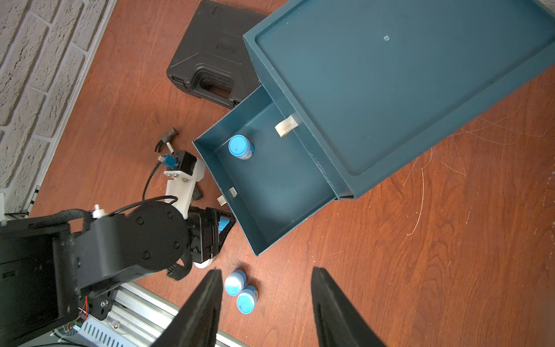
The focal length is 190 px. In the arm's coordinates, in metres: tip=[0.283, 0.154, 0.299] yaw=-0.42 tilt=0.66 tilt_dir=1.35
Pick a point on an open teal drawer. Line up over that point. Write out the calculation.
Open teal drawer: at (285, 186)
Going straight down, the gripper lands at: (294, 228)
Gap right in the image: about -0.012 m
Gap up in the image: about 0.071 m
Image right, in the arm's axes = (cos(yaw), sin(yaw)) = (cos(-0.42), sin(-0.42)) = (0.913, -0.408)
Image up, in the arm's axes = (-sin(yaw), cos(yaw)) = (0.408, 0.913)
Move = gap right * image right + gap up * image up = -0.012 * (0.913, -0.408) + 0.071 * (0.408, 0.913) = (0.018, 0.070) m
Target = tip + move = (0.283, 0.154) + (0.018, 0.070) = (0.301, 0.224) m
Length of the move = sqrt(0.018^2 + 0.070^2) = 0.072 m
Lined up to begin with (within 0.02 m)? 0.072 >= 0.02, so no
